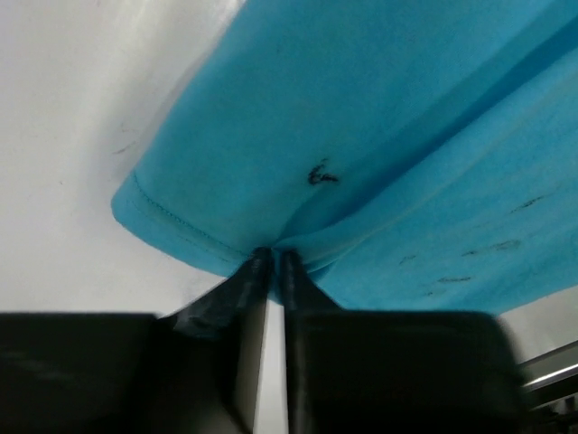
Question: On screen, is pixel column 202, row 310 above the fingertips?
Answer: no

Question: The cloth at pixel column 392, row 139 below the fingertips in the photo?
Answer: no

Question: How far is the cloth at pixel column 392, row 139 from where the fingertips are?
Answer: 67 mm

